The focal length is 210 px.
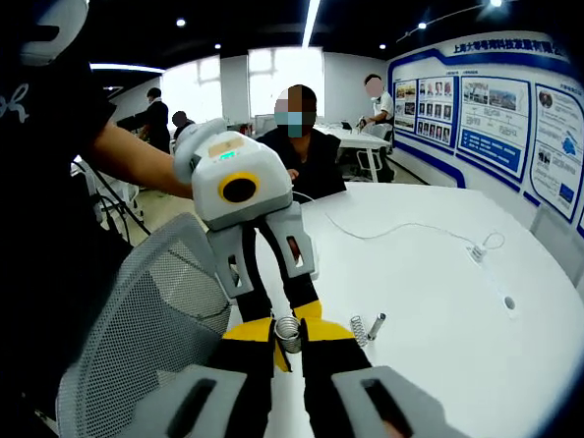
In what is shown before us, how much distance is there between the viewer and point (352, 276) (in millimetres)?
378

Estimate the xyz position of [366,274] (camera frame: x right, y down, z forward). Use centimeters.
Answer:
(14.7, 10.9, 38.1)

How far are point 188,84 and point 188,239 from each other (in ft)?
17.050

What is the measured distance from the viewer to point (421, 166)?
3.077 meters

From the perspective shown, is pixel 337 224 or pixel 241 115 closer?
pixel 337 224

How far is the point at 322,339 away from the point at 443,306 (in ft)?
1.160

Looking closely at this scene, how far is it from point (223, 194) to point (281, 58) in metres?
4.892

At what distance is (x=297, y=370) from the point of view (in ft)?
0.730

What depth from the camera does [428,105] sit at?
2473 mm

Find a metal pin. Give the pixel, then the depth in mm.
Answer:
(375, 324), 241 mm

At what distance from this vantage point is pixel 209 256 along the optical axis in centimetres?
34.3

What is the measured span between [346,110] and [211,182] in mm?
4746

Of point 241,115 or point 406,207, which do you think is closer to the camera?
point 406,207

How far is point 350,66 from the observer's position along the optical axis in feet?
11.588

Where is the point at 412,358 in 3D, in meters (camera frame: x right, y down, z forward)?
(0.178, 0.204, 0.214)

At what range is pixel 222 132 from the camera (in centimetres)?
14.9

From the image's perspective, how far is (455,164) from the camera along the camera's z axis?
2.149 metres

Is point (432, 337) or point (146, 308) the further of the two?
point (432, 337)
